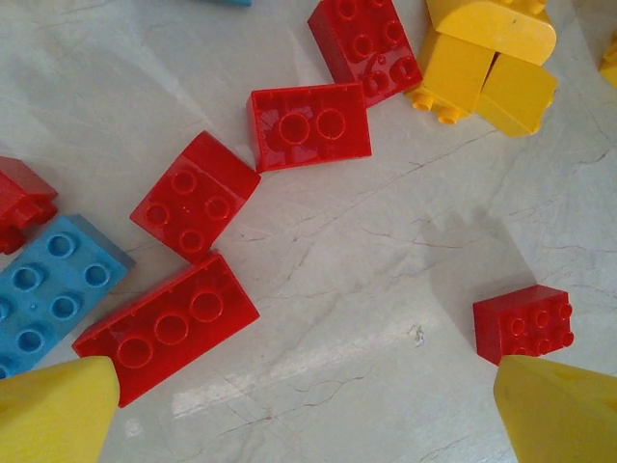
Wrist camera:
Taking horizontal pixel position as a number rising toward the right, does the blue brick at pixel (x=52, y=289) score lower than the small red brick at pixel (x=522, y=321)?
yes

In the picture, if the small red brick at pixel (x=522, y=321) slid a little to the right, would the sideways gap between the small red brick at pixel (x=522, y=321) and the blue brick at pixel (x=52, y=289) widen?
yes

